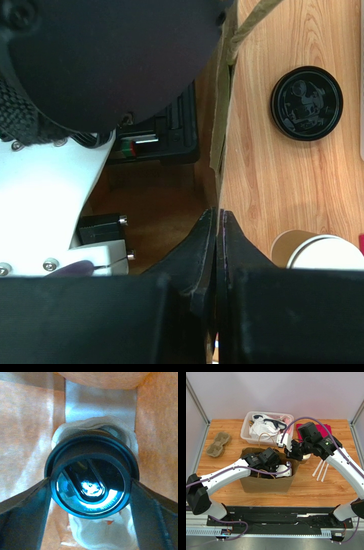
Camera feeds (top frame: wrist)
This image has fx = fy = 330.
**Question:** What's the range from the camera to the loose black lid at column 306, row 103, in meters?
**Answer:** 0.41 meters, roughly.

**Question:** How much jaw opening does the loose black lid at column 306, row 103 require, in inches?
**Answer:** Probably around 4 inches.

